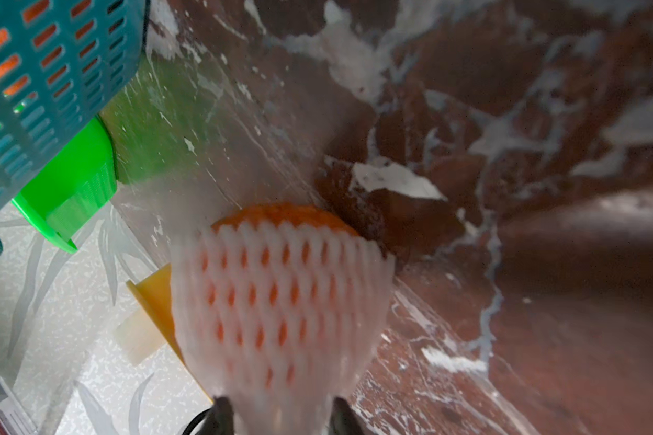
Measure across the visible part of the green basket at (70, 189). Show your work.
True size ≈ 9.7 cm
Opposite edges: (38, 230), (113, 155)
Size in pixels = √((113 - 38)² + (230 - 155)²) = 106 px
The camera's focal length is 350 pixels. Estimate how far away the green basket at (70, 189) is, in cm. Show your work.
Depth = focal length × true size / size in pixels = 350 × 9.7 / 106 = 32.0 cm
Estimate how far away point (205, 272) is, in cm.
10.5
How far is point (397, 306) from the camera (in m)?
0.13
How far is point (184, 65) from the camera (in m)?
0.15
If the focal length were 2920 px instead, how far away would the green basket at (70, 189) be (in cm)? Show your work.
Depth = focal length × true size / size in pixels = 2920 × 9.7 / 106 = 267.2 cm
